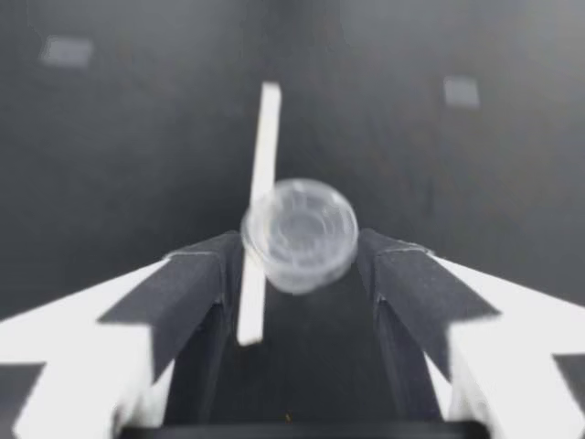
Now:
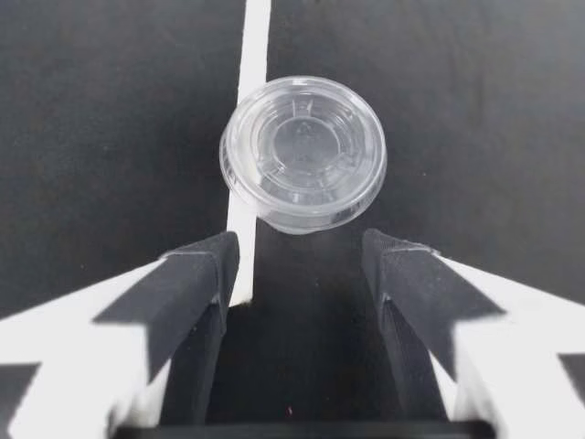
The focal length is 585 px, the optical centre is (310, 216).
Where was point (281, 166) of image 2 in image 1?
[285, 242]
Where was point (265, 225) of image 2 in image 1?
[271, 287]
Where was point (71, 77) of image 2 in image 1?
[131, 179]
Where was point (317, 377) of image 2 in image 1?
[309, 396]
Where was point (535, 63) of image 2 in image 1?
[470, 171]
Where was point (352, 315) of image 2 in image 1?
[335, 352]
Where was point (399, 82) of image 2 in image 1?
[370, 184]
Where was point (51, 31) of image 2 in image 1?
[117, 146]
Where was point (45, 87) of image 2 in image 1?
[112, 186]
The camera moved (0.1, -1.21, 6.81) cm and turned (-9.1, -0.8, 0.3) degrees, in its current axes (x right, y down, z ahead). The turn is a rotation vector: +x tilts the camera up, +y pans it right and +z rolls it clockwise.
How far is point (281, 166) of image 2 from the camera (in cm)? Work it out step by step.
Match in image 1: (285, 242)
Lens distortion: small
Without the rotation = (285, 242) rotated by (9.1, 0.8, -0.3) degrees = (293, 149)
Parallax in y = 149 - 166 = -17 px
Pixels from centre = 149 - 216 = -67 px
Depth = (focal length · move down - pixels from centre · move ahead) / parallax = (585 · (-1.21) - (-67) · 6.81) / (-17) = (-707.85 - (-456.27)) / (-17) = -251.58 / (-17) = 14.8 cm
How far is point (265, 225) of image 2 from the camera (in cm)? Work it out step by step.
Match in image 1: (271, 287)
Lens distortion: small
Without the rotation = (271, 287) rotated by (9.1, 0.8, -0.3) degrees = (280, 194)
Parallax in y = 194 - 225 = -31 px
Pixels from centre = 194 - 216 = -22 px
Depth = (focal length · move down - pixels from centre · move ahead) / parallax = (585 · (-1.21) - (-22) · 6.81) / (-31) = (-707.85 - (-149.82)) / (-31) = -558.03 / (-31) = 18.0 cm
